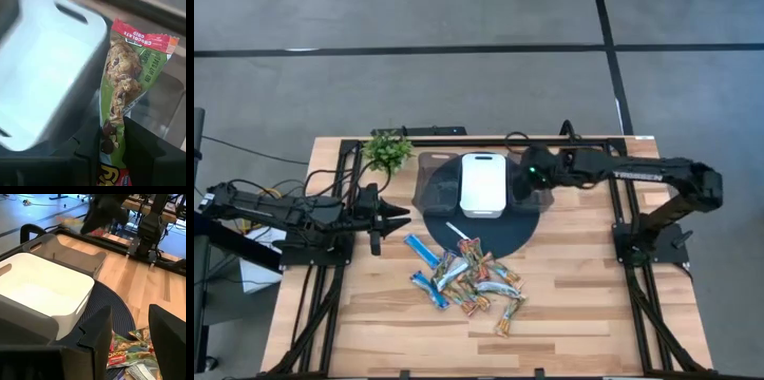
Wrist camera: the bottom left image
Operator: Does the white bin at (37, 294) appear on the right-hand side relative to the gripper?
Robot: No.
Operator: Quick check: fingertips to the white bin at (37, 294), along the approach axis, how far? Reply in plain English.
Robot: The gripper's remaining advance to be level with the white bin at (37, 294) is 0.298 metres.
